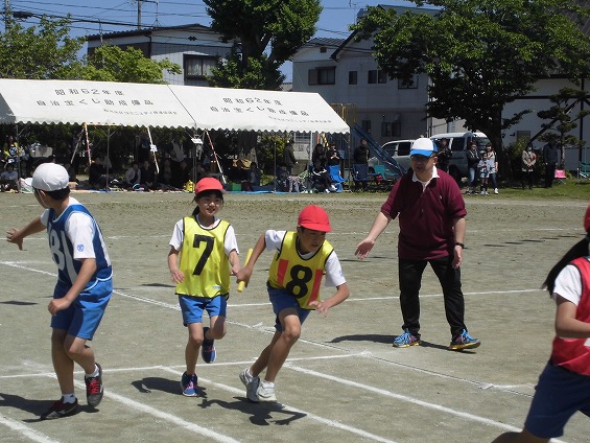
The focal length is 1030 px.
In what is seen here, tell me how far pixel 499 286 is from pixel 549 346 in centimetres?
402

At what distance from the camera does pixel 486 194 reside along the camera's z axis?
3746cm

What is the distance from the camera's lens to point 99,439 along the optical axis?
6.38 meters

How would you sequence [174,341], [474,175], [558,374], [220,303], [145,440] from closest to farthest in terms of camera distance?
[558,374] < [145,440] < [220,303] < [174,341] < [474,175]

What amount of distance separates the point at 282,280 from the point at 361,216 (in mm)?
19336

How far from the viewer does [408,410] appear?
7327mm

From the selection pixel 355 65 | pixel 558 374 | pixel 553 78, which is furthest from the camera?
pixel 355 65

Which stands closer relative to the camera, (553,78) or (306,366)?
(306,366)

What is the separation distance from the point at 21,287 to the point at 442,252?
583 cm

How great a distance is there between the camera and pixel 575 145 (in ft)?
149

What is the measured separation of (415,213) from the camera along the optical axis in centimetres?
973

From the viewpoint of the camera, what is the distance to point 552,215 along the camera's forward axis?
28048mm

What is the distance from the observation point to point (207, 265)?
7.55 metres

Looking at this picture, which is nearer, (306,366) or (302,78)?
(306,366)

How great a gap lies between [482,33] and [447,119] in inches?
178

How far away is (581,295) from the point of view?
4621 mm

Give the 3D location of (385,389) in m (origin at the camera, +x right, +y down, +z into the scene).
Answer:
(0.71, 1.30, 7.99)

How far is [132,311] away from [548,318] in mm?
4639

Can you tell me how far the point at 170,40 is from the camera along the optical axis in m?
72.3

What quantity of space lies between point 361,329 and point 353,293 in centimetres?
249

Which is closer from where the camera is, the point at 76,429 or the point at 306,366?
the point at 76,429

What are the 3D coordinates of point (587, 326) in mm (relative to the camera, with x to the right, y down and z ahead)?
(1265, 454, 4452)

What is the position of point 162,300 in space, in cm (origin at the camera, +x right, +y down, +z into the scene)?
(-157, 93, 1214)
